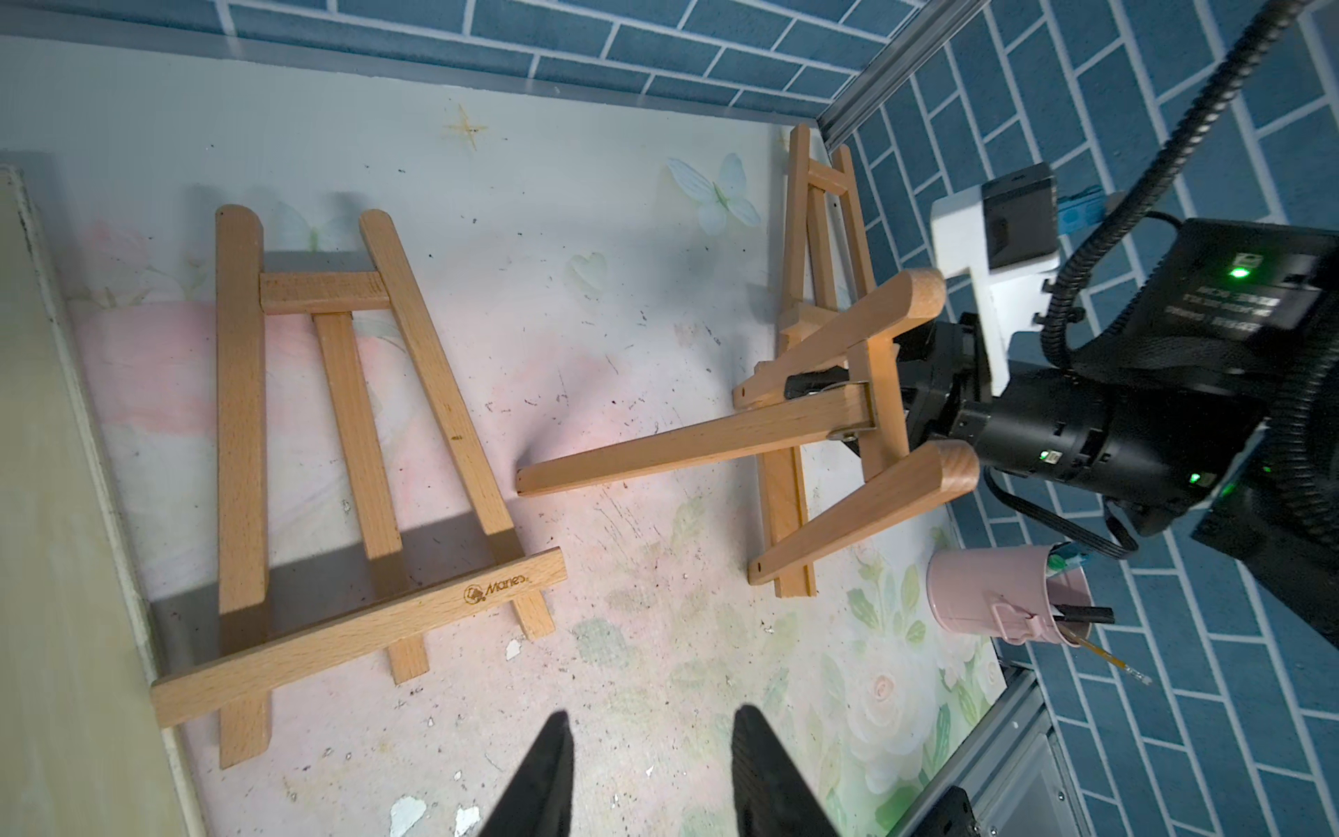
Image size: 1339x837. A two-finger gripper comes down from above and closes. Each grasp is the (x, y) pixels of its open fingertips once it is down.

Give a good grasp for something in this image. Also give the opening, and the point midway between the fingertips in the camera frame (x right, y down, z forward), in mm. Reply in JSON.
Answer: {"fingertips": [[384, 578], [402, 656]], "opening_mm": 44, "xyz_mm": [-154, 92, 276]}

